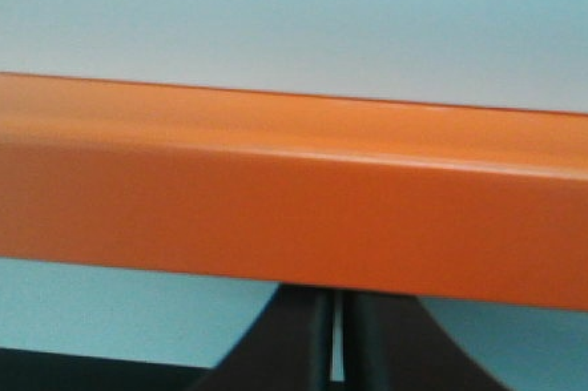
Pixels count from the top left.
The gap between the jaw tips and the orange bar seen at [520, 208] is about 4.5 centimetres.
